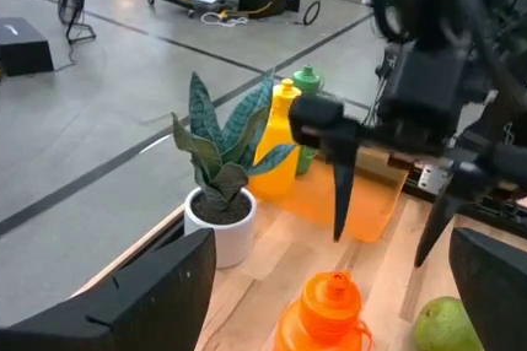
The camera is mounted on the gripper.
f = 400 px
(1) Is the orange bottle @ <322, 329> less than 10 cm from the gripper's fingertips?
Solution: no
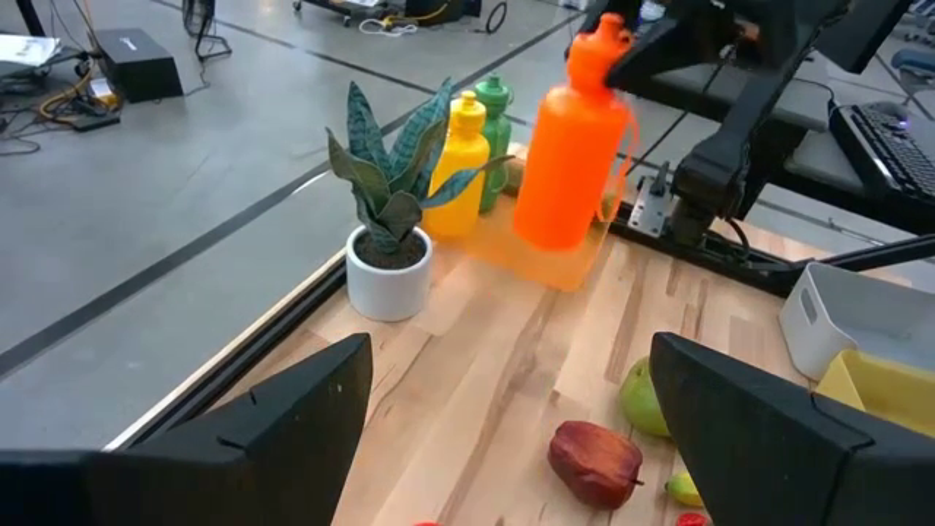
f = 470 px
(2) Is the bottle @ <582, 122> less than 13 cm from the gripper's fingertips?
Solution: no
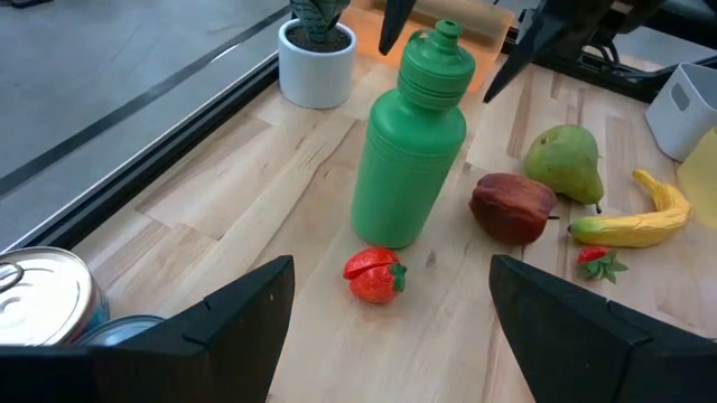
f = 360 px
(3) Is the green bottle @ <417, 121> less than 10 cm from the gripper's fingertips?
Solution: no
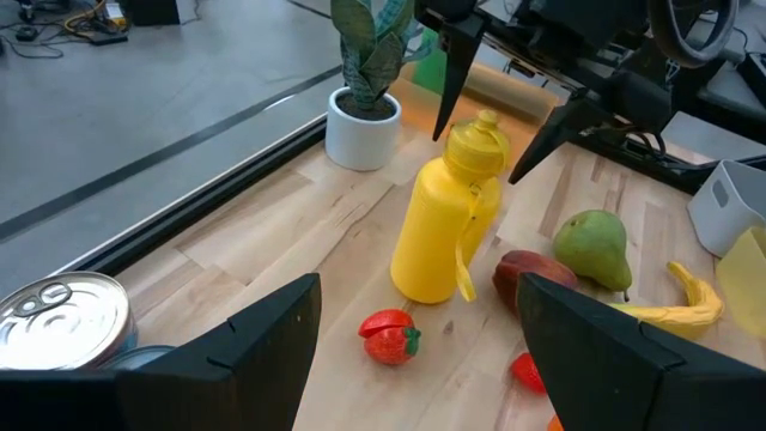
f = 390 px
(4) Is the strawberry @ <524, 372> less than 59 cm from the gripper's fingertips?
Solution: yes
